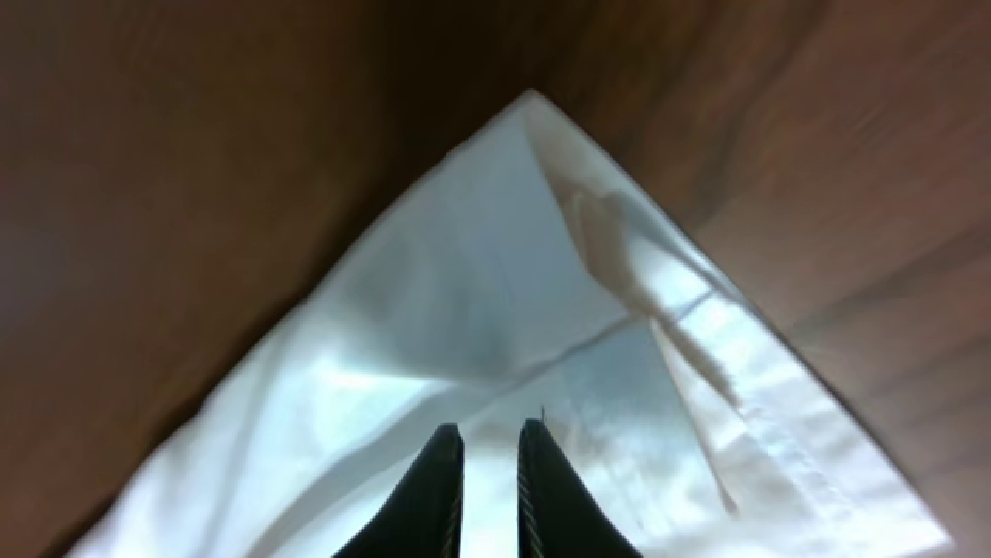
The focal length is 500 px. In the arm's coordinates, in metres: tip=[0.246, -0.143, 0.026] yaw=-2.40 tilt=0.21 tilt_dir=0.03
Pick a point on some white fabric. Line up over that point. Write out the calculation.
White fabric: at (524, 301)
Spot straight below the gripper: (516, 365)
Error right in the image ≈ 0.002 m
Error up in the image ≈ 0.018 m
Image right, in the arm's axes = (cos(yaw), sin(yaw)) = (cos(-2.40), sin(-2.40)) = (-0.737, -0.675)
Image up, in the arm's axes = (-sin(yaw), cos(yaw)) = (0.675, -0.737)
Move = error right × image right + error up × image up = 0.002 × (-0.737, -0.675) + 0.018 × (0.675, -0.737) = (0.011, -0.015) m
New position = tip + move = (0.246, -0.143) + (0.011, -0.015) = (0.257, -0.158) m
Length of the move = √(0.011² + (-0.015)²) = 0.019 m
Already lined up (within 0.02 m)? 0.019 < 0.02, so yes
